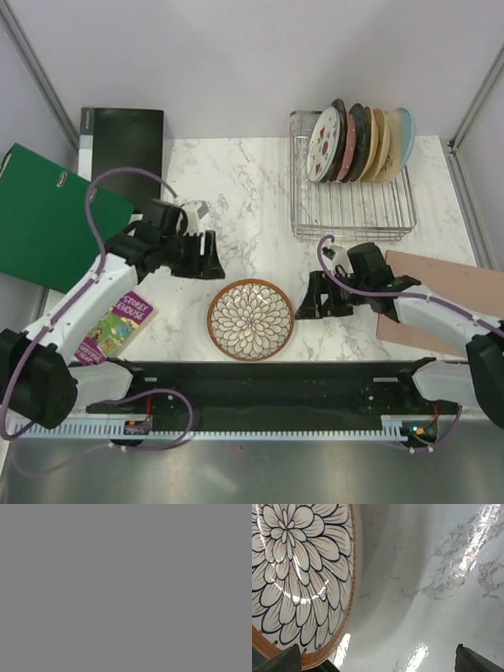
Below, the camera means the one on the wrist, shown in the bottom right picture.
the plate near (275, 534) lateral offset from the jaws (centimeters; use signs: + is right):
-8.3
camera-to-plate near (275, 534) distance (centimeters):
24.4
